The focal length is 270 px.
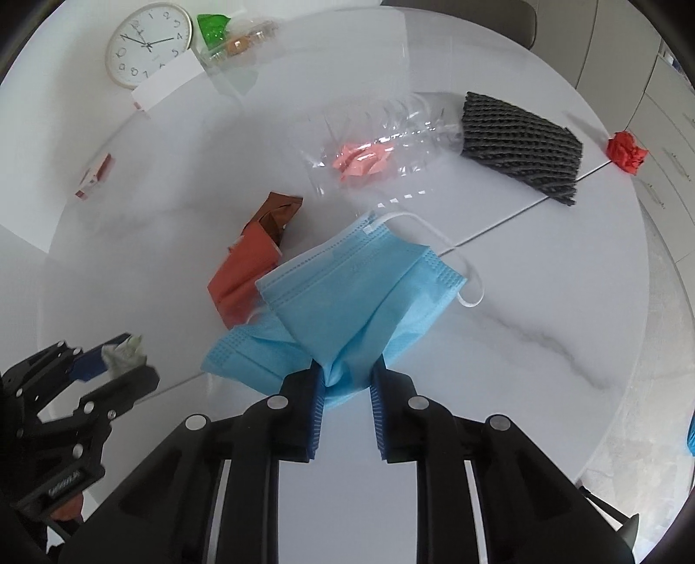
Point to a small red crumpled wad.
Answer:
(626, 152)

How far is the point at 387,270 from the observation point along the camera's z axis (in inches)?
4.98

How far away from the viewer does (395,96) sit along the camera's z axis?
0.22 m

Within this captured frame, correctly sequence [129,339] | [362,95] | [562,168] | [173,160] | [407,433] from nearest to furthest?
[407,433], [129,339], [562,168], [362,95], [173,160]

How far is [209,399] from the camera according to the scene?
6.20 inches

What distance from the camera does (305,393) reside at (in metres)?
0.08

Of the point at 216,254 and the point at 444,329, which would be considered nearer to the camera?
the point at 444,329

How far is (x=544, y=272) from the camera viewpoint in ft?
0.47

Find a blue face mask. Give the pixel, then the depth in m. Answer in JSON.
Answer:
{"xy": [347, 295], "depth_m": 0.122}

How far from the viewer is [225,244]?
194 millimetres

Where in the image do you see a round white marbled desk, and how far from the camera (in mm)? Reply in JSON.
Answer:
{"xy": [542, 303], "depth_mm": 138}

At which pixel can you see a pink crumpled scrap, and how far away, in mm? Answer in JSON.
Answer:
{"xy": [362, 160], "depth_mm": 182}

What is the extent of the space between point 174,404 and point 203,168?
0.752ft

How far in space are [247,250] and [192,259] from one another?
0.10 meters

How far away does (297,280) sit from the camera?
0.12 m

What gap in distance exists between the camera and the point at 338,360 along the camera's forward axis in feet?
0.35

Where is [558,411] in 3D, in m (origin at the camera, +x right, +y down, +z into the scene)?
(0.132, 0.079, 0.115)

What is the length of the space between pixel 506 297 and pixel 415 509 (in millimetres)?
142

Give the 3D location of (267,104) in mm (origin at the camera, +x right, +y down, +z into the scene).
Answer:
(-94, -215, 253)

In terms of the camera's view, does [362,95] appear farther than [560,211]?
Yes

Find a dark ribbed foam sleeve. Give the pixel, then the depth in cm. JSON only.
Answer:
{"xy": [521, 143], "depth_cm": 15.8}

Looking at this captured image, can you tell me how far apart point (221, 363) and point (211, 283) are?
0.06 metres

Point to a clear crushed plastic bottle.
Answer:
(391,129)
